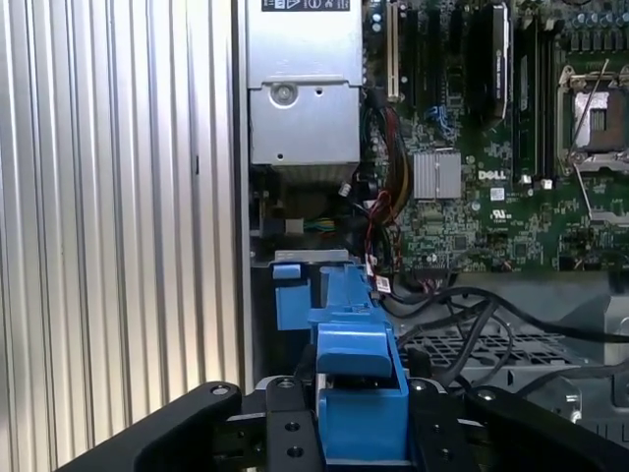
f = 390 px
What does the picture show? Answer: A gripper is positioned over an open computer, by some blue plastic parts.
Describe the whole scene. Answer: An opened computer chassis is seen from above, with a green circuit board at the upper right and a silver metal box at the top center. Blue plastic parts sit near the dark gripper at the bottom, with black cables running off to the right. A ridged, silvery surface fills the left side.
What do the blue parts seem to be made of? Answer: Plastic
How far does the camera sit from the blue carrier located at <359, 393>, in centimeters? Just the number. Answer: 10
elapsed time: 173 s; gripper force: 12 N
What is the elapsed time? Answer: 173 s
How much distance lies between the blue carrier located at <359, 393> and point <164, 89>, point to point, in centimeters? Just the number. Answer: 37
How far is point <164, 89> from me, looking through this camera, in centimeters? Just the number. Answer: 38
